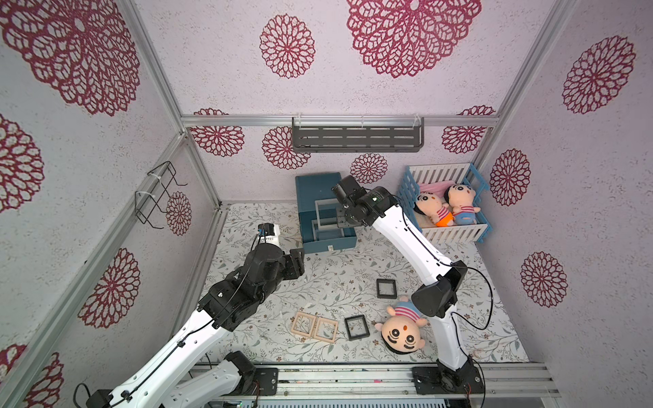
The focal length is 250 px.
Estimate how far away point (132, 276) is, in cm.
74.0
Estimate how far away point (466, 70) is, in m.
0.844
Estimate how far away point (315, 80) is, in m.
0.859
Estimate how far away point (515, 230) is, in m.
0.911
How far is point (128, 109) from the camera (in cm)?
72.0
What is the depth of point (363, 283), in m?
0.966
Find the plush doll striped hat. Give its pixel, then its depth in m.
(399, 331), 0.764 m
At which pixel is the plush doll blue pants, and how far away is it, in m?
(460, 197), 1.039 m
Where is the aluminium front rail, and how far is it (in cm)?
(297, 383), 76.6 cm
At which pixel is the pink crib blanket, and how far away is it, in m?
(441, 187), 1.140 m
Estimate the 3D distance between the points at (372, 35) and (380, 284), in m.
0.819
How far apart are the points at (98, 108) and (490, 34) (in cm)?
110.7
